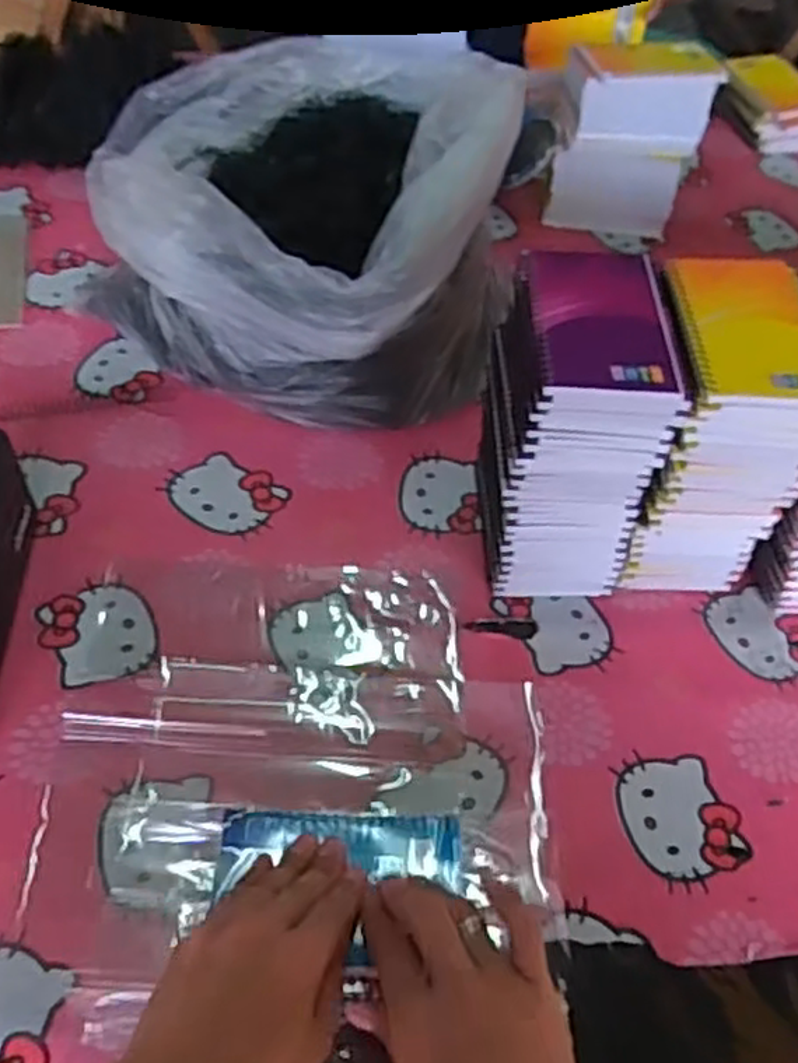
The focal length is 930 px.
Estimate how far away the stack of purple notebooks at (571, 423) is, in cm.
63.2
